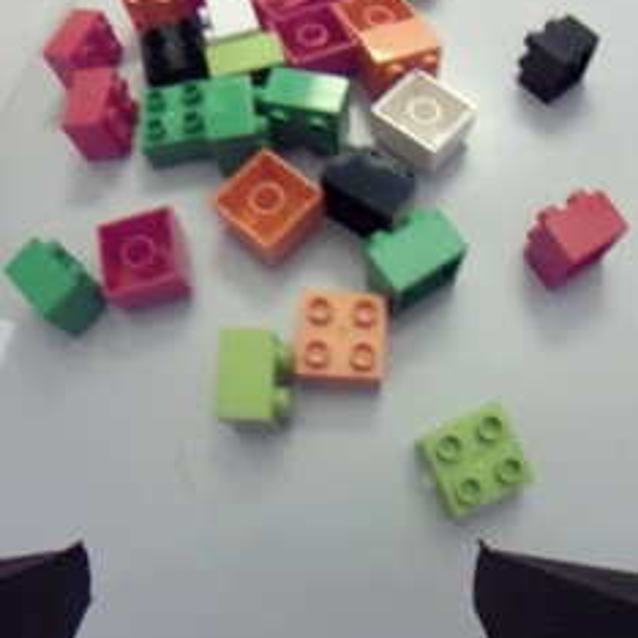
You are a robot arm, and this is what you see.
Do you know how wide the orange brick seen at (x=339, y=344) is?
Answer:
31 millimetres
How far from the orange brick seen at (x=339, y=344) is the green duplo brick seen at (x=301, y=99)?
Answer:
100 millimetres
